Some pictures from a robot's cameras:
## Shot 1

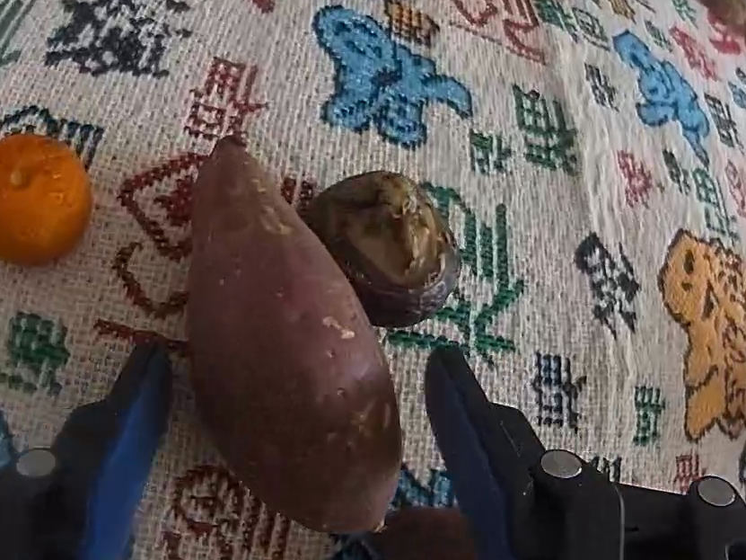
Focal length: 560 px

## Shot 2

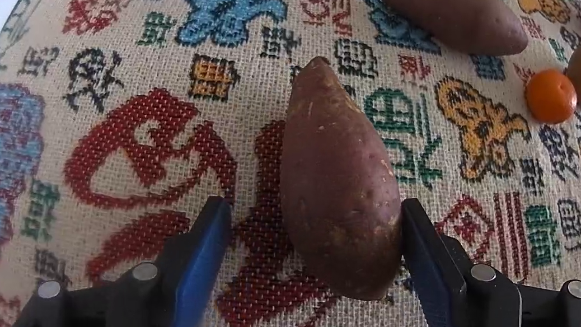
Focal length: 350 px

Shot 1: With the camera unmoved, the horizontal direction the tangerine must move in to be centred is right.
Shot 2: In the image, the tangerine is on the right.
